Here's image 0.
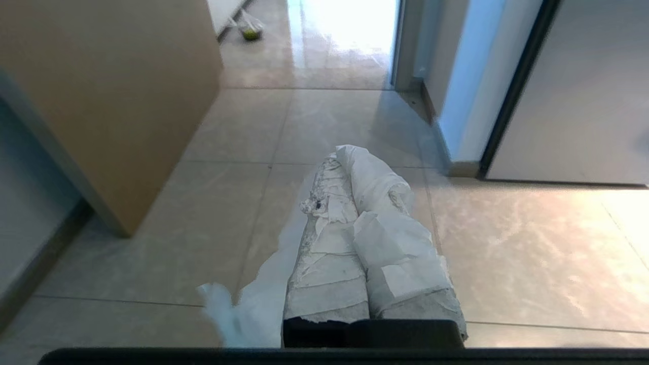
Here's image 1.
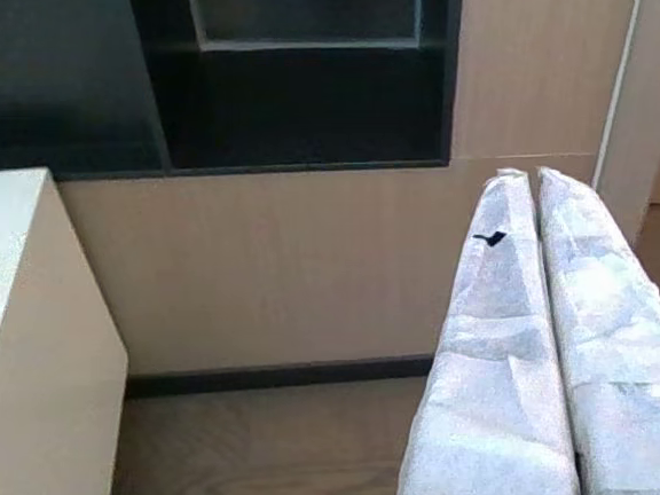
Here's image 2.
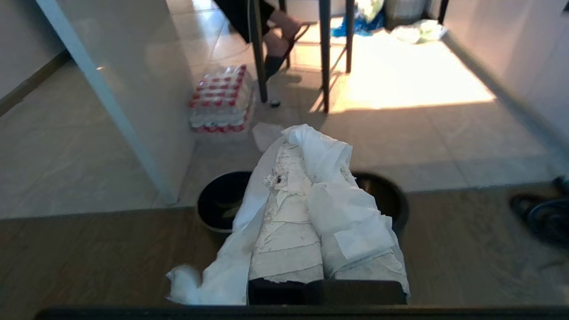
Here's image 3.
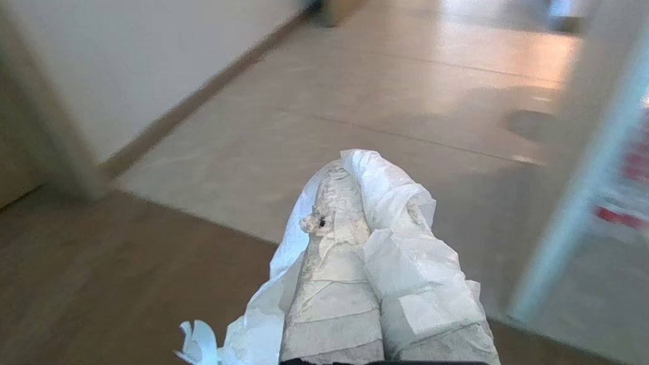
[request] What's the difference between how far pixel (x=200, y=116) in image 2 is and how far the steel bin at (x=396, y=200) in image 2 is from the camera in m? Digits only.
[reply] 0.57
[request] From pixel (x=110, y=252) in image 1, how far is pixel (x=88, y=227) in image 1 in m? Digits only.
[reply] 0.04
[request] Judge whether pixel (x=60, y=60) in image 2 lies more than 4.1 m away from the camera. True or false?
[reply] False.
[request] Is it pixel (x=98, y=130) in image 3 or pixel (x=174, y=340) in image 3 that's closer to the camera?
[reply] pixel (x=174, y=340) in image 3
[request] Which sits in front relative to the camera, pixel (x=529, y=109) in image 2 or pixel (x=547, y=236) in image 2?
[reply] pixel (x=547, y=236) in image 2
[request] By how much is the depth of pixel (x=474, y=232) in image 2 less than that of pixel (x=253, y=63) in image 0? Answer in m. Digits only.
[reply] 1.07
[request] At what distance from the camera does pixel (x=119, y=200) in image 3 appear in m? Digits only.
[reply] 1.27
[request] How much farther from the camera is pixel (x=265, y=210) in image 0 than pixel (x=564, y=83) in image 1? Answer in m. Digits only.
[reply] 0.45
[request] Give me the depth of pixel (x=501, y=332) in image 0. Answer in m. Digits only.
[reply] 0.84
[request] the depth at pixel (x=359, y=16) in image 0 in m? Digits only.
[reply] 2.54
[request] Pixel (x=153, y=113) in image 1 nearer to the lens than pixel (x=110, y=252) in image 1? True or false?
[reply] True.
